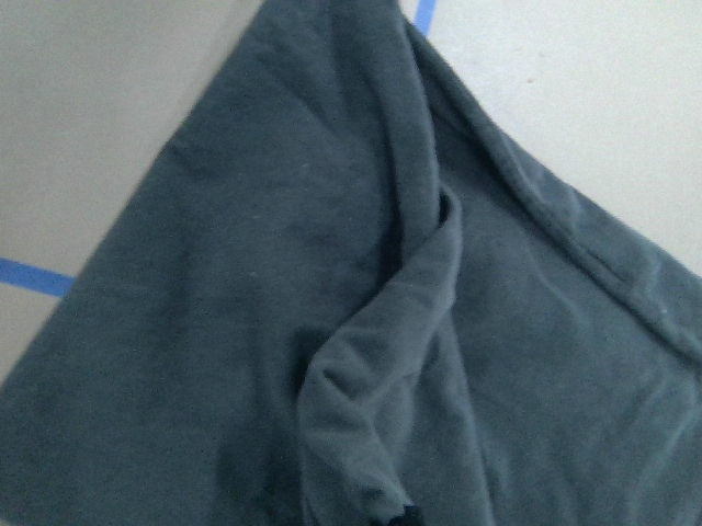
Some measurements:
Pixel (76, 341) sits 8.1 in from the camera.
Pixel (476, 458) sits 9.2 in from the camera.
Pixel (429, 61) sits 10.6 in from the camera.
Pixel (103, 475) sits 7.9 in from the camera.
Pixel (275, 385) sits 8.6 in from the camera.
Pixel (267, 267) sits 8.9 in from the camera.
